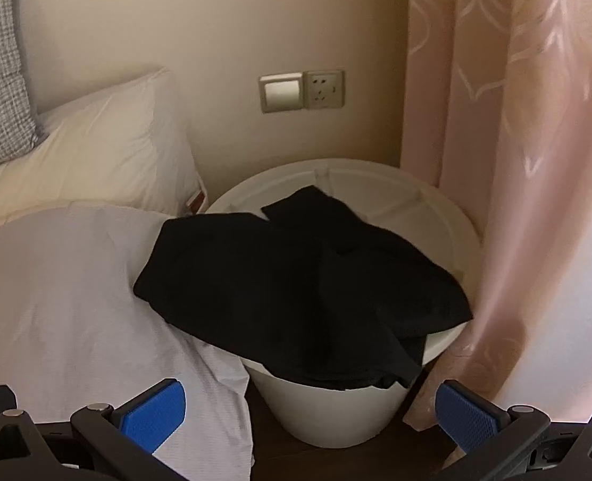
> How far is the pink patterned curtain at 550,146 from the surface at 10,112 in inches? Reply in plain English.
Best guess: 31.7in.
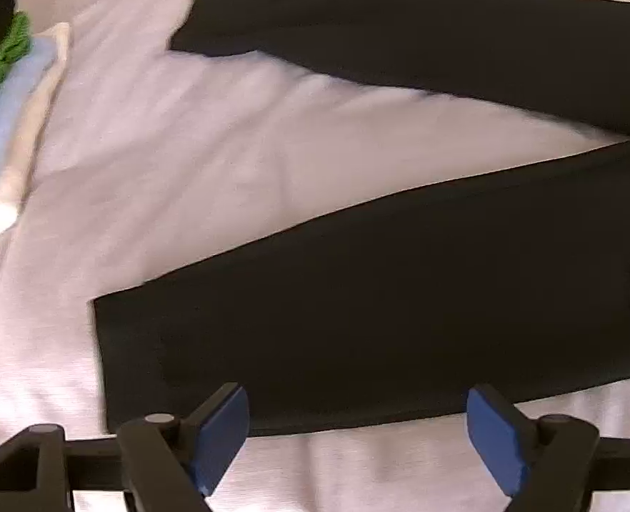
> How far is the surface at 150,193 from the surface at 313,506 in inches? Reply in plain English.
Best guess: 12.0in.
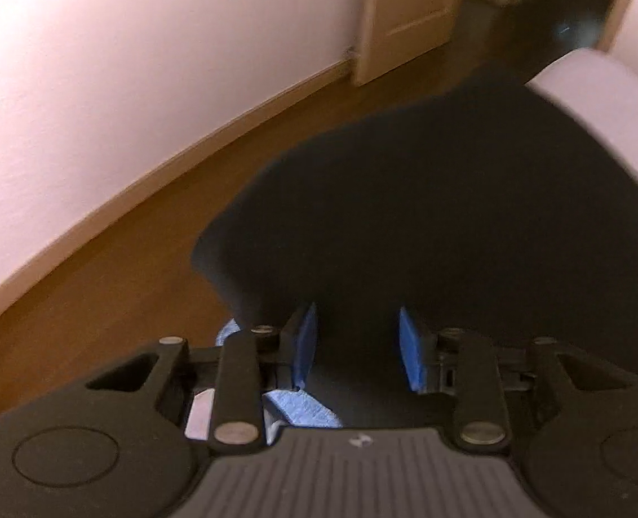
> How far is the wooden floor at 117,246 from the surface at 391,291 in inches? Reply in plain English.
Best guess: 45.9in.
